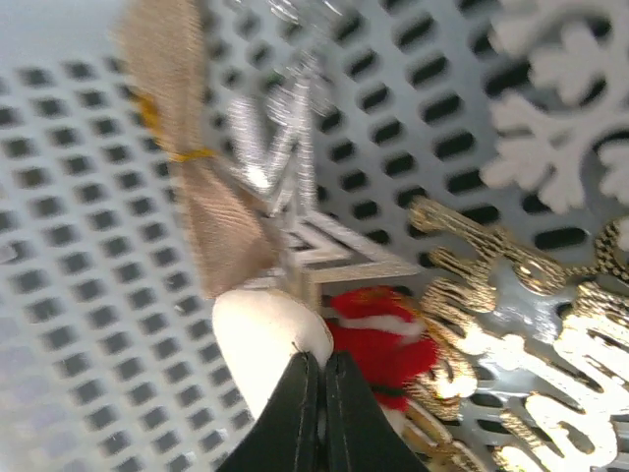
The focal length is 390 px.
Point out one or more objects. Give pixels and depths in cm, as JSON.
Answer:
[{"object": "silver star", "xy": [295, 177], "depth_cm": 12.4}, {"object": "white rounded ornament", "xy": [260, 329], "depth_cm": 9.6}, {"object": "burlap bow", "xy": [197, 197], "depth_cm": 13.8}, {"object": "white snowflake", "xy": [564, 130], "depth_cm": 7.7}]

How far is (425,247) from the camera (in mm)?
109

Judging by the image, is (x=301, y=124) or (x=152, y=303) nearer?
(x=301, y=124)

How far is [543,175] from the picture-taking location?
0.082m

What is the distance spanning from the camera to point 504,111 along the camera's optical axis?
0.272 feet

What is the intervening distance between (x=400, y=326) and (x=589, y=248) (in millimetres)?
52

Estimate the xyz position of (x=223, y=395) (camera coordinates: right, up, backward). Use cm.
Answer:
(-3.5, -6.4, -15.4)

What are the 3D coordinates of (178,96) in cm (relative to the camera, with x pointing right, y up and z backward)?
(-4.5, 4.8, -13.1)

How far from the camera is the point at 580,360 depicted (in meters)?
0.092

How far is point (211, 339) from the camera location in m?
0.153

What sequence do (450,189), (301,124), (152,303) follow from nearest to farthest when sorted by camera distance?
(450,189)
(301,124)
(152,303)

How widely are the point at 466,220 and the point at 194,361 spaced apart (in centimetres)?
11.2

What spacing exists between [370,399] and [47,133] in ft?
0.441

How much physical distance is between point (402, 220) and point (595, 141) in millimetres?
49

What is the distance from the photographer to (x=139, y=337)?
0.140 meters

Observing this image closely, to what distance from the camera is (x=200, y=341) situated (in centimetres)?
15.1

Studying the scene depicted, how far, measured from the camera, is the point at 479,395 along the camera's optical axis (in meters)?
0.115

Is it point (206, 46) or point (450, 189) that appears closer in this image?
point (450, 189)
